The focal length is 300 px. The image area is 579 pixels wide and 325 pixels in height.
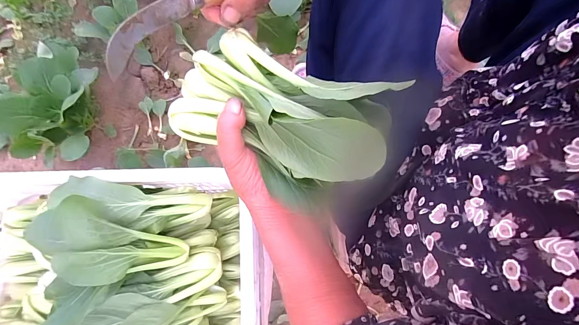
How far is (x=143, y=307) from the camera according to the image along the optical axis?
369 mm

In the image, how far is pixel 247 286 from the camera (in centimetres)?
46.1

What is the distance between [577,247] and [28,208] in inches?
24.00

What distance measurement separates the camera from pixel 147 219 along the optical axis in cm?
38.2

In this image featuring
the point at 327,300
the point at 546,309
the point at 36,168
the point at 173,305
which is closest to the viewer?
the point at 546,309

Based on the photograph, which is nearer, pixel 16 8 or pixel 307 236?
pixel 307 236

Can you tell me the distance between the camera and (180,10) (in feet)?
0.80

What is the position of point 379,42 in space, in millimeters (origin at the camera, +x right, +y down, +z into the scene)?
(99, -132, 328)

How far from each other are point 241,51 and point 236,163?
0.337 ft

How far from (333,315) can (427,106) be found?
255mm

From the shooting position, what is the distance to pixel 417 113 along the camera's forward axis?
0.36 m

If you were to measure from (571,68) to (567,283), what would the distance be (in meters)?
0.15

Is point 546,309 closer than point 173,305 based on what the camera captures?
Yes

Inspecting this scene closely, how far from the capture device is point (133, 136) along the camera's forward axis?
726 mm

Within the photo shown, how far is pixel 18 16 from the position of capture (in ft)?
2.47

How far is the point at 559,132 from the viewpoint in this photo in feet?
0.53

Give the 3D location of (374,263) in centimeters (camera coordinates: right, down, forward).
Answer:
(10.0, 11.8, 35.0)

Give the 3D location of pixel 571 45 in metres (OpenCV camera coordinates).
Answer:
(0.184, -0.077, 0.196)

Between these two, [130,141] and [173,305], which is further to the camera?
[130,141]

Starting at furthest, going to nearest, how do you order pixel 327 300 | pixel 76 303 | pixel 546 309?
pixel 76 303, pixel 327 300, pixel 546 309

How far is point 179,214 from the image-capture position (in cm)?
39.9

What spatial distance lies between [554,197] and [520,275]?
1.60 inches

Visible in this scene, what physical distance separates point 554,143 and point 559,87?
0.165 ft
